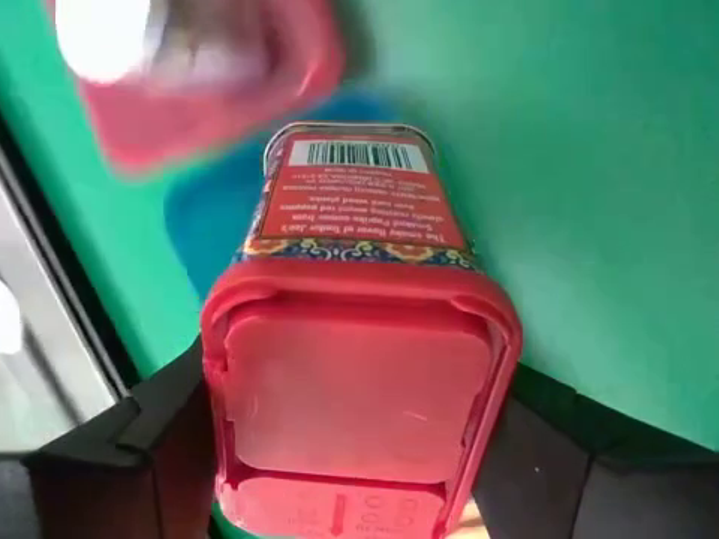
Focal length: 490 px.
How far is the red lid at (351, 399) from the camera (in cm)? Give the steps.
Actual size ≈ 4.4 cm
Edges: (213, 394), (496, 406)
Apparent size = √((496 − 213)² + (406 − 394)²) = 283 px
Depth = focal length × actual size ÷ apparent size = 490 × 4.4 ÷ 283 = 7.6 cm
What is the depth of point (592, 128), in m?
0.229
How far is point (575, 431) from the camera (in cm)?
6.3
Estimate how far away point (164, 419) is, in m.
0.066
